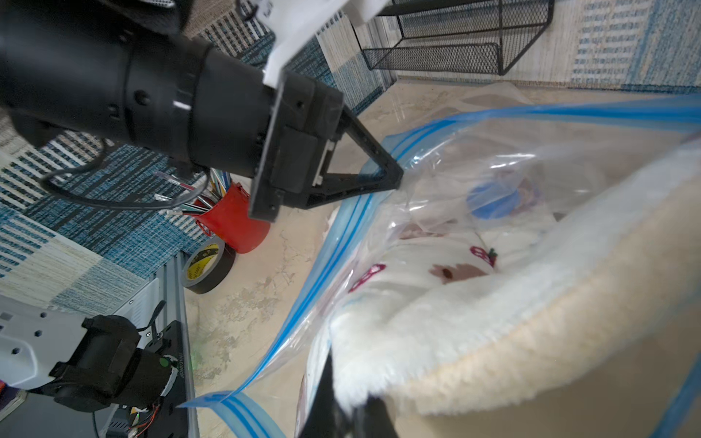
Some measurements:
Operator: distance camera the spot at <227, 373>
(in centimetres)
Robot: Around 35.2 cm.
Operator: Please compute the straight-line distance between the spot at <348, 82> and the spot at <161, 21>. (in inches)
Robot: The distance is about 25.9 in.
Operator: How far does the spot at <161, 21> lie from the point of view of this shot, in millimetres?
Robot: Depth: 103 mm.
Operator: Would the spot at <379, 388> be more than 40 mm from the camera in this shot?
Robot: yes
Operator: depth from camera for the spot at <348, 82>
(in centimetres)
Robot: It's about 69.3 cm away.
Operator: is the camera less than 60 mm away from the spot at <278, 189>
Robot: no
